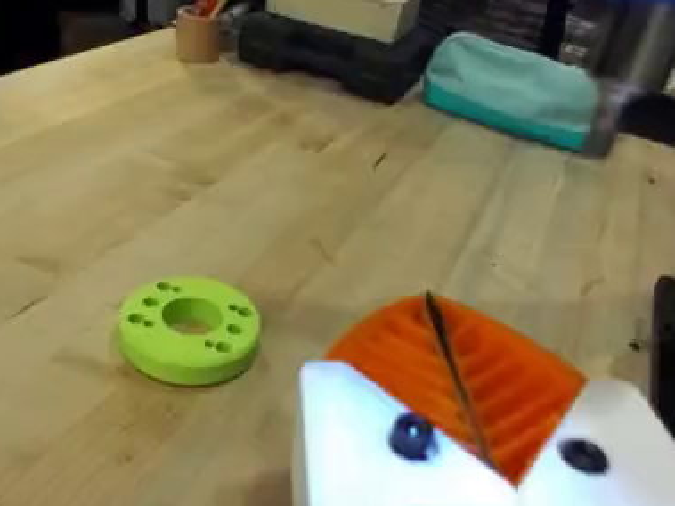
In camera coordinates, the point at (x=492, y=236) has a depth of 0.61 m.
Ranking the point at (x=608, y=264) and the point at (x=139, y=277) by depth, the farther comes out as the point at (x=608, y=264).
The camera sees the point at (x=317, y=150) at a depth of 0.70 m.
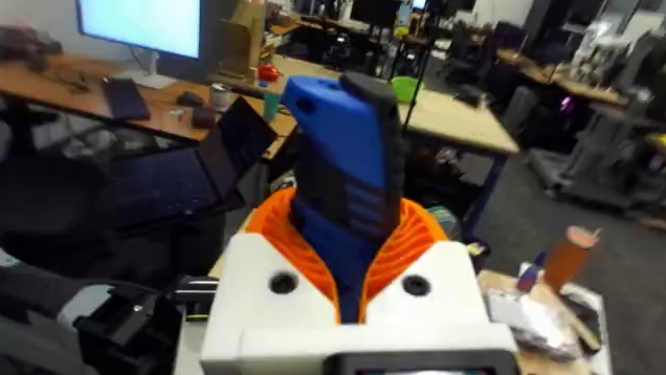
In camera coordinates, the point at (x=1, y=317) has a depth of 0.44 m.
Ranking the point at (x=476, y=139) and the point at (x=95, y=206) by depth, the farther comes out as the point at (x=476, y=139).
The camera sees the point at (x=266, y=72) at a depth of 2.26 m.
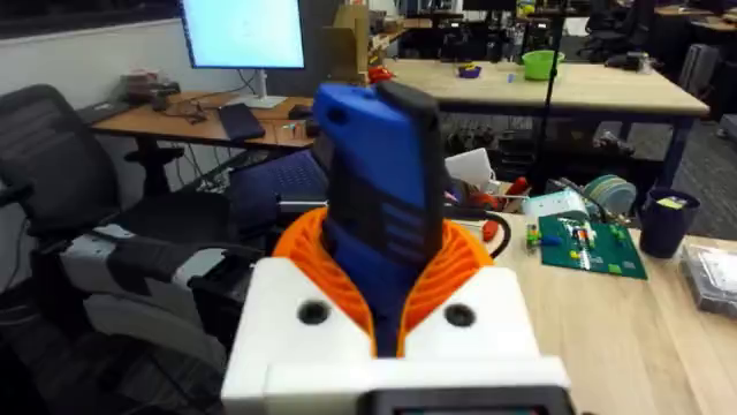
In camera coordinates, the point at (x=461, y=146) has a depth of 2.83 m.
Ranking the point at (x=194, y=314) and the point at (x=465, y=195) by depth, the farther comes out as the point at (x=465, y=195).
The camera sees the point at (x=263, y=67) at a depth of 1.91 m.
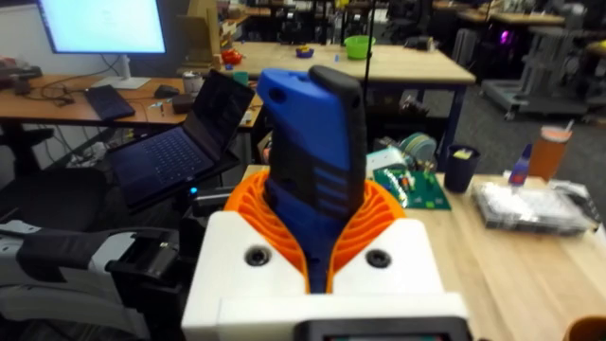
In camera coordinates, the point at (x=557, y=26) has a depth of 3.34 m.
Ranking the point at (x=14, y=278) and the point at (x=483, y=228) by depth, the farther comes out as the point at (x=483, y=228).
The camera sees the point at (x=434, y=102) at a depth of 3.74 m.
